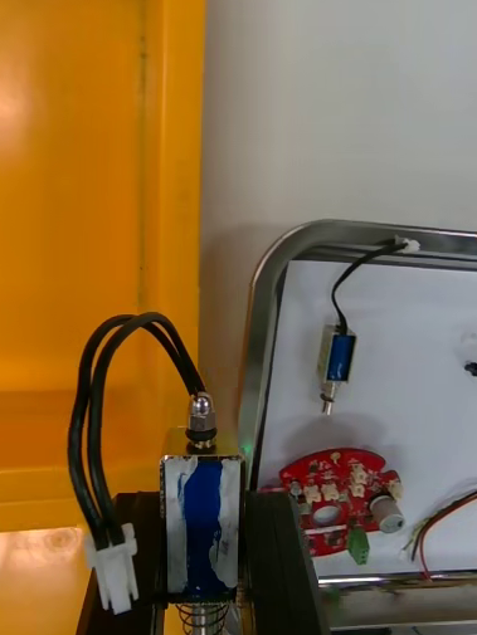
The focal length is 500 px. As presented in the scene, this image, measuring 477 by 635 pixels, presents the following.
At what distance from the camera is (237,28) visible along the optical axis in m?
0.232

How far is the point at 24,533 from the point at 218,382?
0.142 m

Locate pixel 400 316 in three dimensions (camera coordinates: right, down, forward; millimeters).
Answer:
(95, -1, 297)

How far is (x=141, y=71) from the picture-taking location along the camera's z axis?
8.93 inches

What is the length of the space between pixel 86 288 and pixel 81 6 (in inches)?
5.33

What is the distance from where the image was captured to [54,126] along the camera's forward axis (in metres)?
0.226

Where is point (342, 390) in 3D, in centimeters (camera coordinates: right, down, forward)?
(6.2, 4.3, 30.3)

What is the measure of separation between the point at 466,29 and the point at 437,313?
158 mm

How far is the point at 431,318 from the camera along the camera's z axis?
0.302 meters

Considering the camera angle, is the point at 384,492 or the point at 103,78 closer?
the point at 103,78

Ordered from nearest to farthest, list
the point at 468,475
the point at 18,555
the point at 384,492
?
1. the point at 18,555
2. the point at 384,492
3. the point at 468,475

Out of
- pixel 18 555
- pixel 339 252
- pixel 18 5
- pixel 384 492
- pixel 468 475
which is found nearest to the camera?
pixel 18 5

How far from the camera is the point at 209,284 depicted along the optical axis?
0.268 meters

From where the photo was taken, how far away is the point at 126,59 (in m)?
0.224

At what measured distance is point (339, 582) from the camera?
1.137 feet

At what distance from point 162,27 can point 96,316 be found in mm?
146

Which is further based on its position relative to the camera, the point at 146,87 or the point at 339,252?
the point at 339,252

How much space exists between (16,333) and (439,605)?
319 mm

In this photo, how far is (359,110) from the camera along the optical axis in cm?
25.7

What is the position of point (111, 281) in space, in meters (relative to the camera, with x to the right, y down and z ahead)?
(-0.066, -0.019, 0.254)

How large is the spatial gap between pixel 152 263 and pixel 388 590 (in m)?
0.278

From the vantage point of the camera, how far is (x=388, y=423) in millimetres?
317

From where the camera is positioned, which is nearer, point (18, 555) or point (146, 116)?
point (146, 116)
